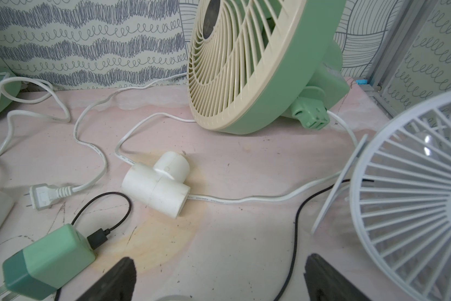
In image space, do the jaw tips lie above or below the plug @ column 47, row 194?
below
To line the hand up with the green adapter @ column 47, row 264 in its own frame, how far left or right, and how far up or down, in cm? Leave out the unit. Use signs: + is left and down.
(13.5, 4.3)
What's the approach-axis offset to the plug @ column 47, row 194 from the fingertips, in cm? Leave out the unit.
12.0
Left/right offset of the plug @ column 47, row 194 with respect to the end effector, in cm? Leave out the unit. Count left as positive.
21.1
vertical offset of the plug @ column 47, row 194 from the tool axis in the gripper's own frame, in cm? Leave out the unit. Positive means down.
4.6
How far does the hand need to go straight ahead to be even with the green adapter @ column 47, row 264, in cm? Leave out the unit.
3.1
